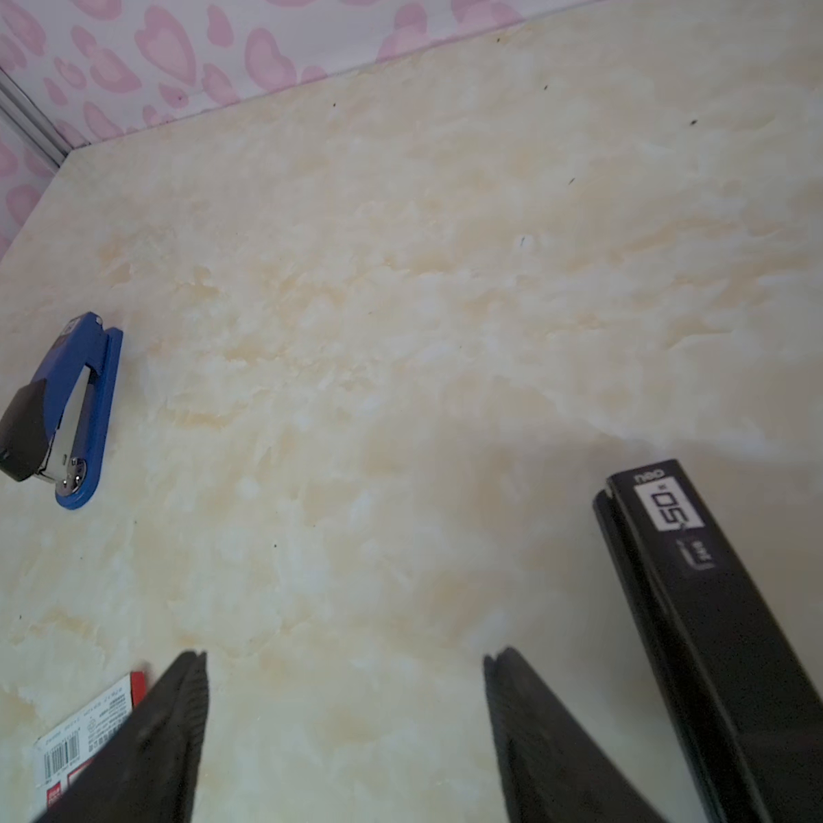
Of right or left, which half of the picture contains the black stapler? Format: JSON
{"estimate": "right"}

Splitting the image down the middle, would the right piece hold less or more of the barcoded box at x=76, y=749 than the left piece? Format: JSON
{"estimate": "less"}

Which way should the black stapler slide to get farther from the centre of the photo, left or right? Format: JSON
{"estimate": "right"}

